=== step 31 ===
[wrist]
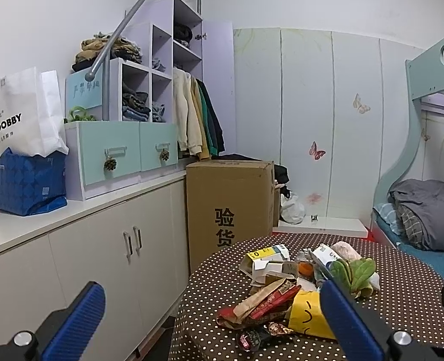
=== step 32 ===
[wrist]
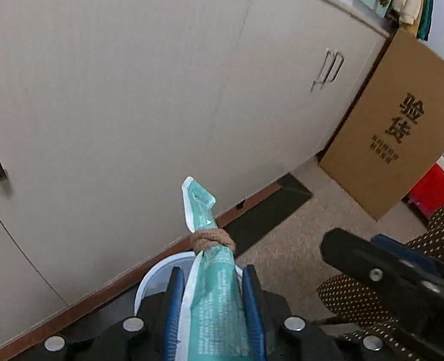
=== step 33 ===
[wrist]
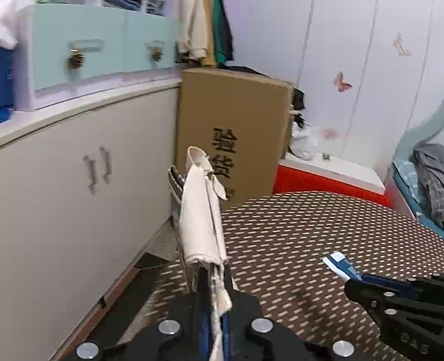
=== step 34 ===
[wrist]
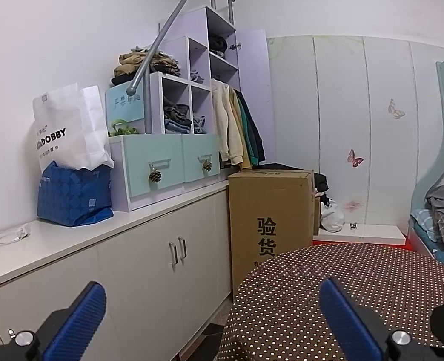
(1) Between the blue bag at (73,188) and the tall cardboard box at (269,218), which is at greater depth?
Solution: tall cardboard box
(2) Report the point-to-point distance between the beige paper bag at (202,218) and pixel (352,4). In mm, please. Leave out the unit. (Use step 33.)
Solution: 1762
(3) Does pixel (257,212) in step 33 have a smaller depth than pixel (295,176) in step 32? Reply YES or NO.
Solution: YES.
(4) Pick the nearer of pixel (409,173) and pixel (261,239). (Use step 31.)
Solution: pixel (261,239)
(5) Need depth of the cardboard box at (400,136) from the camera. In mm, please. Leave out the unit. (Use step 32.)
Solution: 936
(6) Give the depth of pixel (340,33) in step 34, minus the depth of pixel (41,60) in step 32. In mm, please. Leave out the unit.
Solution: 1482
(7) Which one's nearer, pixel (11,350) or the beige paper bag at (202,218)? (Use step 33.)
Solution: beige paper bag at (202,218)
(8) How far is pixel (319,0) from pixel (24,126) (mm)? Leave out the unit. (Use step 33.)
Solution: 1654
